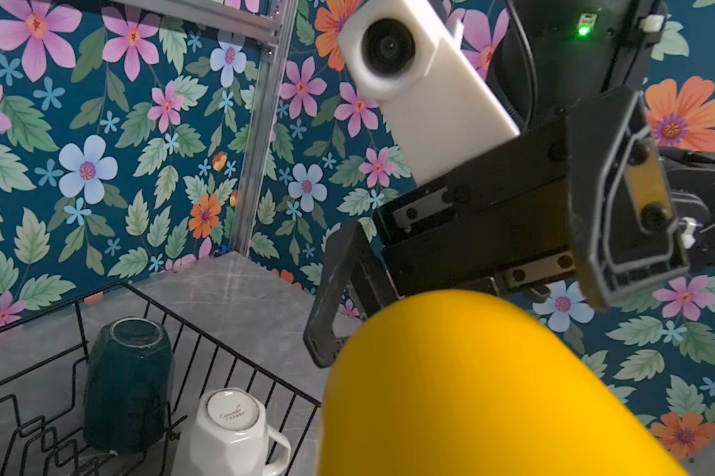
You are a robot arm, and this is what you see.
The real-world length of the green mug at (x=129, y=383) comes to approximately 130mm.
Looking through the camera, the green mug at (x=129, y=383) is about 393mm away.
The estimated depth of the white mug at (x=221, y=467) from the camera is 350mm.
